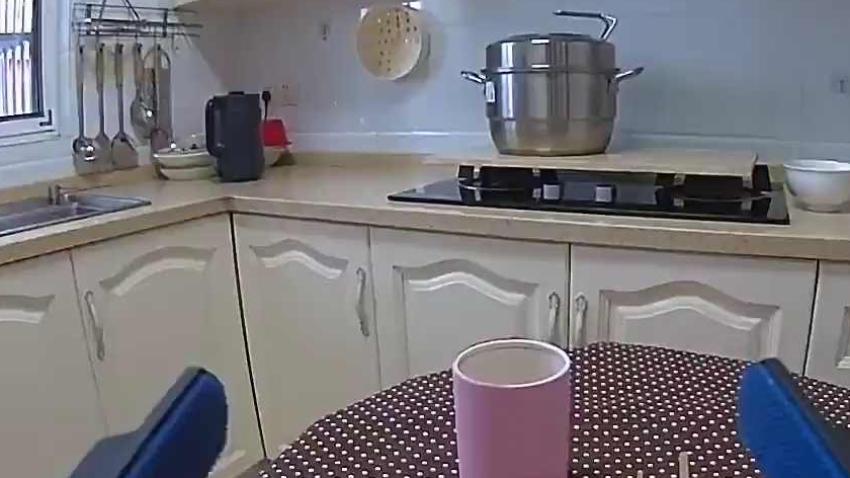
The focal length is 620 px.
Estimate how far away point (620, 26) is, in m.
1.51
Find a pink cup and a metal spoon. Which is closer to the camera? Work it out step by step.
Pink cup: pixel (534, 446), depth ≈ 40.9 cm
Metal spoon: pixel (84, 153), depth ≈ 160.0 cm
Depths: 40.9 < 160.0
Answer: pink cup
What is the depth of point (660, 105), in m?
1.49
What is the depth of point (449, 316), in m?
1.18
